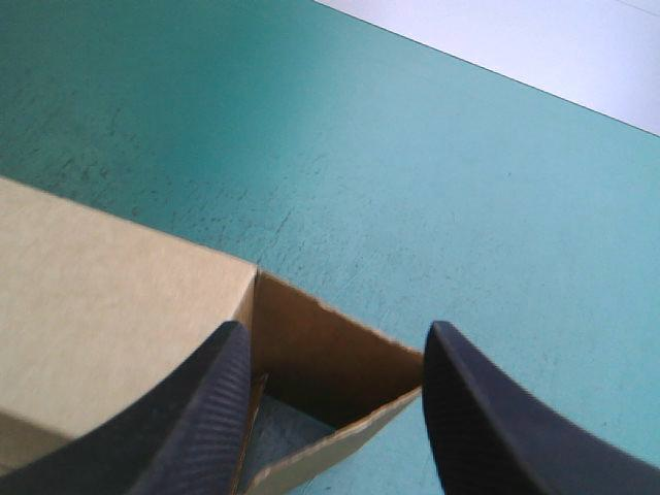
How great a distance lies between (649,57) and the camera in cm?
68.1

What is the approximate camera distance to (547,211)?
20.89 inches

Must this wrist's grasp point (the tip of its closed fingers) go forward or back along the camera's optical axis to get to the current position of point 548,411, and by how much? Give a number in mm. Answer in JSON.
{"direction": "back", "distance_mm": 41}

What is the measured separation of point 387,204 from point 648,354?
0.275 metres

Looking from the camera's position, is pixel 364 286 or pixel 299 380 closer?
pixel 299 380

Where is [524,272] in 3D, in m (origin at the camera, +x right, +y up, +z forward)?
(0.187, -0.047, 0.491)

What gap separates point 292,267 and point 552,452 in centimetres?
38.9

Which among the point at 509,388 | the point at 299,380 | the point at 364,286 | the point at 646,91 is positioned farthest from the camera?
the point at 646,91

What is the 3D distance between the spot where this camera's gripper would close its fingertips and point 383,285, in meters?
0.342

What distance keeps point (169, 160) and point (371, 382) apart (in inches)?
11.44

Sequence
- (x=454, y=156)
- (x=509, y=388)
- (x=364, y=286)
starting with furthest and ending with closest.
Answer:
(x=454, y=156) → (x=364, y=286) → (x=509, y=388)

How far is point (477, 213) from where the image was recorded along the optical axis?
51.4 cm

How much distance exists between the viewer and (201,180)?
0.478m

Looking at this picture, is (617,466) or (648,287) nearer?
(617,466)

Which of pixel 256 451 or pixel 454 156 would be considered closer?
pixel 256 451

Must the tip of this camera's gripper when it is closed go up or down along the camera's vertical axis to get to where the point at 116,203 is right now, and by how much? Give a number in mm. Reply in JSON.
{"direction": "up", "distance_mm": 50}

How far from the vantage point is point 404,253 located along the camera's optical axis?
479mm

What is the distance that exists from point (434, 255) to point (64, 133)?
363mm

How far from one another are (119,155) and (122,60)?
0.117m

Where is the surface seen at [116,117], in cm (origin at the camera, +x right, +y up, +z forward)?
(-20.5, 10.3, 49.4)

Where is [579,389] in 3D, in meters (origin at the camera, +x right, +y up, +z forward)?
(0.216, -0.143, 0.445)

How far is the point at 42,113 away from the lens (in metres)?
0.482

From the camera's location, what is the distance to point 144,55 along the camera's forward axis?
53.6 centimetres

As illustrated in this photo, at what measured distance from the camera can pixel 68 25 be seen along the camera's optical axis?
536mm

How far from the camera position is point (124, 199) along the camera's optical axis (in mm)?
456

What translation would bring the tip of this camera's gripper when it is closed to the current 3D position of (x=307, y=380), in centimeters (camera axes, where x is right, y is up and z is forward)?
(-1.6, -7.5, 22.8)

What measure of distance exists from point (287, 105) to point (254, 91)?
0.126 feet
